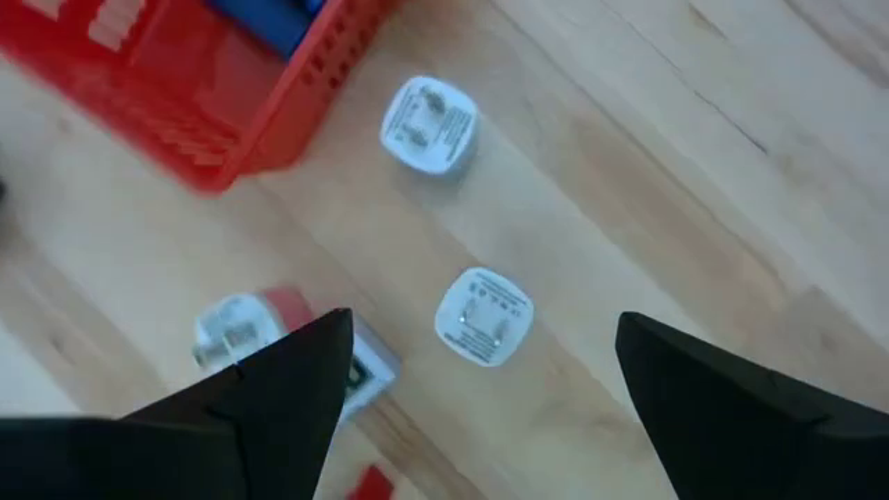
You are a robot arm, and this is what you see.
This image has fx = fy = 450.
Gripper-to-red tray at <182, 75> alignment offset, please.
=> Left 12.5 cm, up 6.0 cm.
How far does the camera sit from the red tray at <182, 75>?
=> 19.5 cm.
